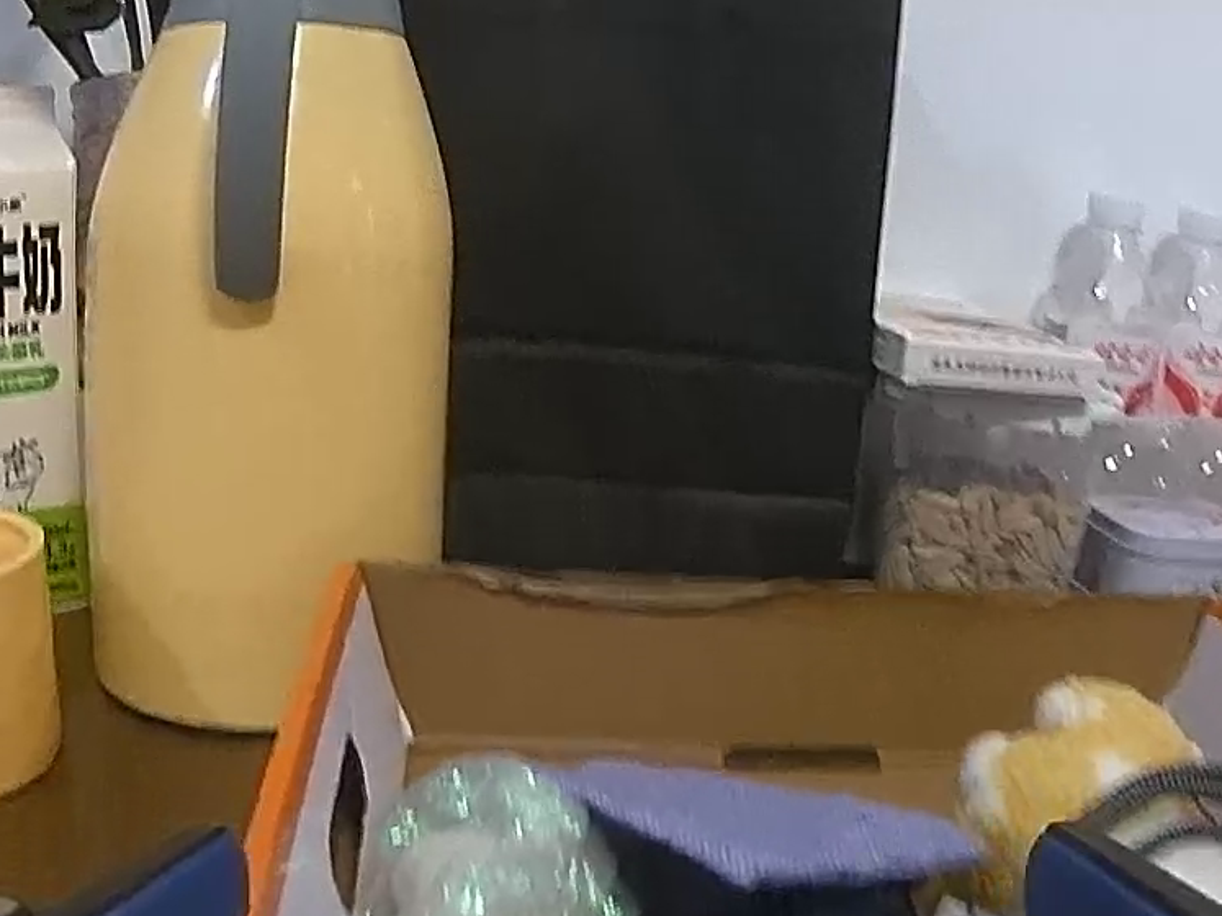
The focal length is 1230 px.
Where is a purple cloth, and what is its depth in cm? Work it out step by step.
Position in the image: (741, 830)
Edges: (582, 802), (949, 870)
Size in pixels = √((949 - 582)² + (870 - 802)²) = 373 px
Physical size ≈ 9.2 cm
Depth = focal length × physical size / size in pixels = 1230 × 9.2 / 373 = 30.3 cm
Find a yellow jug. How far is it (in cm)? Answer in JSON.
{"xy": [269, 262], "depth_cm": 36.3}
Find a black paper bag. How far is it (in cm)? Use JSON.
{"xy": [660, 107], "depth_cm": 52.1}
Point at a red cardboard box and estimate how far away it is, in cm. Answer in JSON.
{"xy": [859, 691], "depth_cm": 43.4}
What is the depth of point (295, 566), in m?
0.410
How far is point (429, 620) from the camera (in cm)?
40.8
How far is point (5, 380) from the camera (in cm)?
46.7
